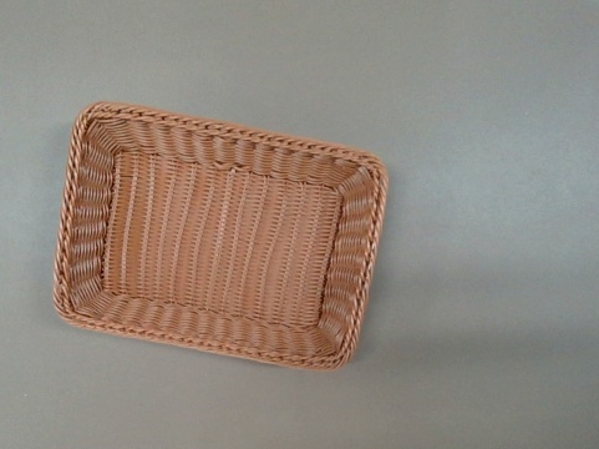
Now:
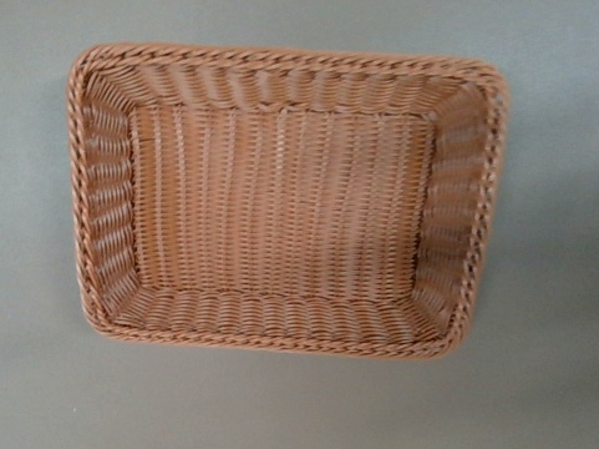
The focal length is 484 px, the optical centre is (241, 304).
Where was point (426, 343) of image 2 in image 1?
[323, 357]
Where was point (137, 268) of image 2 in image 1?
[102, 275]
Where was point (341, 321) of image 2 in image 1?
[260, 335]
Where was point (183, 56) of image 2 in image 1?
[162, 118]
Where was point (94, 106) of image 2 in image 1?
[90, 144]
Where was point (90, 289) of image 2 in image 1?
[62, 282]
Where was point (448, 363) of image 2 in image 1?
[345, 386]
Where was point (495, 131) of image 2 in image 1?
[377, 202]
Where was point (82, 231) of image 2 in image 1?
[64, 234]
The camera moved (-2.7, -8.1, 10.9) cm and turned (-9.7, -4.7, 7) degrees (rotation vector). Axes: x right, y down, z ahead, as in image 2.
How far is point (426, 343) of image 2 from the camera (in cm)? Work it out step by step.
In image 1: (323, 357)
Lens distortion: small
Without the rotation = (323, 357) rotated by (9.7, 4.7, -7) degrees = (365, 262)
Disparity in y = 262 − 343 = -81 px
Pixels from centre = 262 − 304 = -42 px
Depth = (focal length × move down − pixels from centre × move ahead) ÷ disparity = (484 × (-8.1) − (-42) × 10.9) ÷ (-81) = (-3920.4 − (-457.8)) ÷ (-81) = -3462.6 ÷ (-81) = 42.7 cm
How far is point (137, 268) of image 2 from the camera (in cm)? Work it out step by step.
In image 1: (102, 275)
Lens distortion: small
Without the rotation = (102, 275) rotated by (9.7, 4.7, -7) degrees = (134, 208)
Disparity in y = 208 − 268 = -60 px
Pixels from centre = 208 − 304 = -96 px
Depth = (focal length × move down − pixels from centre × move ahead) ÷ disparity = (484 × (-8.1) − (-96) × 10.9) ÷ (-60) = (-3920.4 − (-1046.4)) ÷ (-60) = -2874 ÷ (-60) = 47.9 cm
